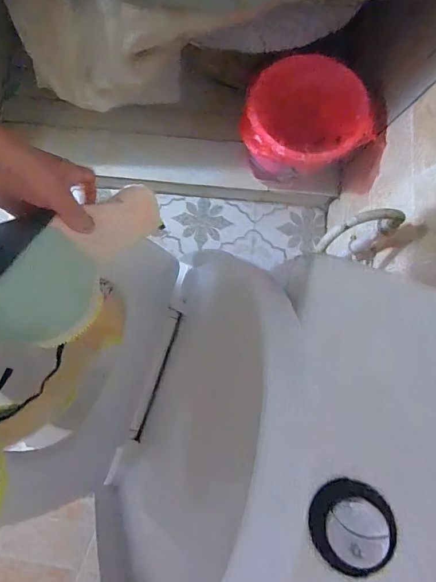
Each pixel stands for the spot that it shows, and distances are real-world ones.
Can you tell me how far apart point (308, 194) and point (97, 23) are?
0.65 meters

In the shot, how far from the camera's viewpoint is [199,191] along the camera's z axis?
3.490 feet

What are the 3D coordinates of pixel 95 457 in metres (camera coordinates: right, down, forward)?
(-0.175, 0.217, 0.549)

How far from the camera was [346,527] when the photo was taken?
0.959 ft

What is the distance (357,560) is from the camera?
28.9 centimetres

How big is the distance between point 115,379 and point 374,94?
74.5cm

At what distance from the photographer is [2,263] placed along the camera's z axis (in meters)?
0.29

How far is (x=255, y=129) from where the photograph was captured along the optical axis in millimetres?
755

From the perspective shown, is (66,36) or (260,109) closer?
(66,36)

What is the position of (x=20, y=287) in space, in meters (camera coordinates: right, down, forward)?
(-0.170, -0.007, 0.308)

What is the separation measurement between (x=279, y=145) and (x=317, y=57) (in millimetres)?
220

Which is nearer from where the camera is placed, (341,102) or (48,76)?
(48,76)

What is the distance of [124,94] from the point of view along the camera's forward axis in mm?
734

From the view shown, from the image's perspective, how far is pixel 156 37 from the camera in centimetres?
61.0

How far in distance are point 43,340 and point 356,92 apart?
78.9 cm

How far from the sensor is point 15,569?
69.1 centimetres

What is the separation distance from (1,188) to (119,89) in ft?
1.78

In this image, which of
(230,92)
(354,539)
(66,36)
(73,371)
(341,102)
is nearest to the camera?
(354,539)

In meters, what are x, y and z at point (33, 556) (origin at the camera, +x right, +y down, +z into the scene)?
(-0.341, 0.458, 0.730)

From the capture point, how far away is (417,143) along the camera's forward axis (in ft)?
2.29

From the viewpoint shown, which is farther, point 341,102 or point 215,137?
point 215,137

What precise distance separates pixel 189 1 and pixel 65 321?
1.741 ft

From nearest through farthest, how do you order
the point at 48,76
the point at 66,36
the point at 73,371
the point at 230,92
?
1. the point at 73,371
2. the point at 66,36
3. the point at 48,76
4. the point at 230,92
